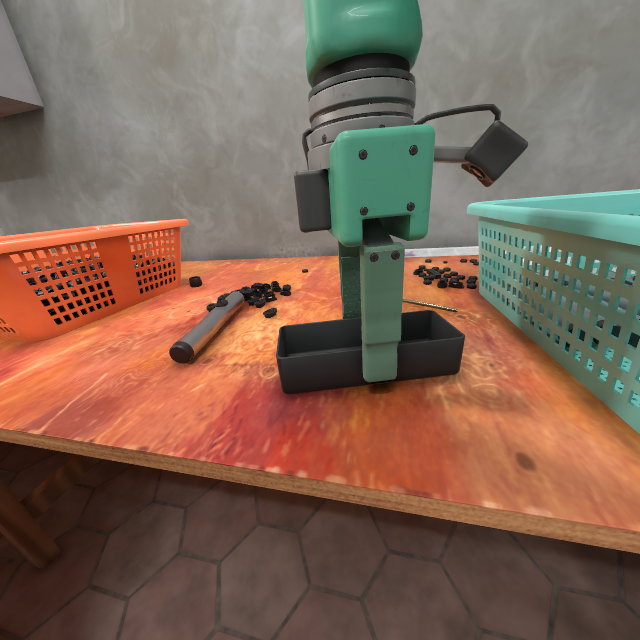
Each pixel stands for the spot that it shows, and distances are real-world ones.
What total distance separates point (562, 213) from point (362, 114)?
0.486ft

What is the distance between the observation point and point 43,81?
686 millimetres

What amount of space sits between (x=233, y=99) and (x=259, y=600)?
117.2 centimetres

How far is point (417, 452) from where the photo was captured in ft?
0.51

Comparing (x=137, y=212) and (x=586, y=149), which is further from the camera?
(x=137, y=212)

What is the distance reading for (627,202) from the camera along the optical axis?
0.33 metres

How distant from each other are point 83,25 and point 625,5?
42.00 inches

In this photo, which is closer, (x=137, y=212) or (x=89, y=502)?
(x=137, y=212)

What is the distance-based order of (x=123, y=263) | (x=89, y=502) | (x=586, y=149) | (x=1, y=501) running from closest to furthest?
1. (x=123, y=263)
2. (x=586, y=149)
3. (x=1, y=501)
4. (x=89, y=502)

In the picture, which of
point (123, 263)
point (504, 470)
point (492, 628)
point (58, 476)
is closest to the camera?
point (504, 470)

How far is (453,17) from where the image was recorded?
483mm

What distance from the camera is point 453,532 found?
2.408 feet

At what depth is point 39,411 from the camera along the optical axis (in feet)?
0.72

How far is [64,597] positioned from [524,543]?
1180mm

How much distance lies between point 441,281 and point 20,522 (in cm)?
113.9

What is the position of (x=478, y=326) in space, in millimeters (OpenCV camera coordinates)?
(171, 7, 290)

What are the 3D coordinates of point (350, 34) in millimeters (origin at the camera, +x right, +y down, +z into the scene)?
(14, -136, 127)

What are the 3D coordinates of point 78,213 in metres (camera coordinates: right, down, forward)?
(-0.747, -0.329, 0.829)

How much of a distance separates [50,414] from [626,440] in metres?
0.39

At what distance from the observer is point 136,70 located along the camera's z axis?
62.9 centimetres

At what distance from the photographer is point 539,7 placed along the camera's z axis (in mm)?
456

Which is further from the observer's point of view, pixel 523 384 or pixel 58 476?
pixel 58 476

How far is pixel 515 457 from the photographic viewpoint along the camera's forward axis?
0.15 meters
